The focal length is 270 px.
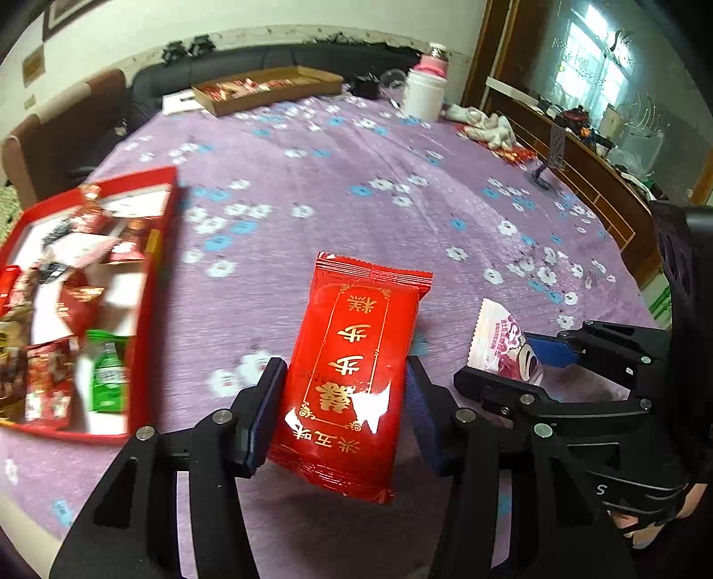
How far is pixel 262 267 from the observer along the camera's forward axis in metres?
0.20

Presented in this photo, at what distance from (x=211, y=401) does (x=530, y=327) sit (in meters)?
0.24

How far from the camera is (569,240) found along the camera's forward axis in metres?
0.29

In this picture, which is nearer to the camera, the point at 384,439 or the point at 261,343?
the point at 384,439

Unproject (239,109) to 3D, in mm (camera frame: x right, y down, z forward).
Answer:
(-196, -344, 407)

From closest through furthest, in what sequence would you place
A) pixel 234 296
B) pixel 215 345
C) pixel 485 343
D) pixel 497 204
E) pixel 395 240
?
pixel 485 343, pixel 215 345, pixel 234 296, pixel 395 240, pixel 497 204

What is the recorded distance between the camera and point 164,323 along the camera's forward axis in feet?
0.51

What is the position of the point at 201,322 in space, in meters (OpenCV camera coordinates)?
(-0.092, 0.020, 0.161)

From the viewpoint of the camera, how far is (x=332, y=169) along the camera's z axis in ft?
0.96

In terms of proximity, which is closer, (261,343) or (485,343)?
(485,343)

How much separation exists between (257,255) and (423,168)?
0.24 m

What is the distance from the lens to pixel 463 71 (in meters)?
1.21

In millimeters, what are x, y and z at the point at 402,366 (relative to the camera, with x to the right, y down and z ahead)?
(24, 31, 109)

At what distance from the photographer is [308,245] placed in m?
0.21

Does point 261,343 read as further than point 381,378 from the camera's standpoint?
Yes

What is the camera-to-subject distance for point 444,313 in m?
0.19

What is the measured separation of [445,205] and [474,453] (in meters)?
0.27

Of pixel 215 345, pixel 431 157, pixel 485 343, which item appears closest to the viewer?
pixel 485 343

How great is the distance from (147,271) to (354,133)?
33.1 centimetres

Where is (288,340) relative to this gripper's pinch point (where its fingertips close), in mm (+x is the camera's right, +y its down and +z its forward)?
(-33, -6, 33)

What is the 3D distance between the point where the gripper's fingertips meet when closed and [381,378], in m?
0.03

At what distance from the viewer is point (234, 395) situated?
0.450 feet

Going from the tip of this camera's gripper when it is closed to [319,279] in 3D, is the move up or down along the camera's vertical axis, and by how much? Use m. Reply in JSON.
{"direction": "up", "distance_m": 0.041}

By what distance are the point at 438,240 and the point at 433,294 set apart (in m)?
0.07

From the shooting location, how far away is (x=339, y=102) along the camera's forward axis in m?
0.49

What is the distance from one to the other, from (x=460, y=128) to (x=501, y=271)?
0.43 m

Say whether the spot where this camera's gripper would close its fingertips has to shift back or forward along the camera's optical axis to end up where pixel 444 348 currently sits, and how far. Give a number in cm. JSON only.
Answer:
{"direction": "forward", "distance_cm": 4.2}
